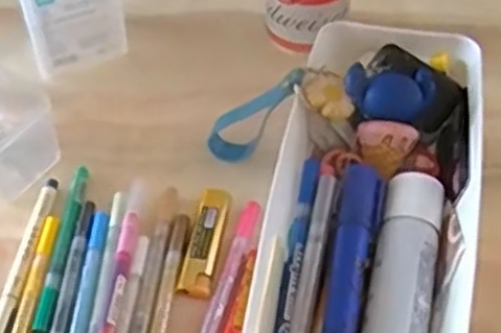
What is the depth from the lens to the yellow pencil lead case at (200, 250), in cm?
50.1
